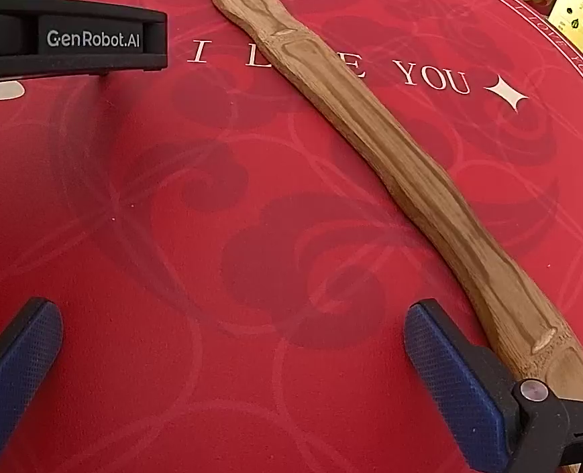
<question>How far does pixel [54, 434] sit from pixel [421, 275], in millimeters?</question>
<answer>121 millimeters</answer>
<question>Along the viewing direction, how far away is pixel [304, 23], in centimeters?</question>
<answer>19.8 centimeters</answer>
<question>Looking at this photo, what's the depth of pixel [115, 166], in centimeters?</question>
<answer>13.8 centimeters</answer>
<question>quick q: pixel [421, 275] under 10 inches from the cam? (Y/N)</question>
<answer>Y</answer>
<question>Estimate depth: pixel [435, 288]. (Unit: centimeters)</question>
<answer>13.0 centimeters</answer>
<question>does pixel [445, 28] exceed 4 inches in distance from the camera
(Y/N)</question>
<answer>Y</answer>
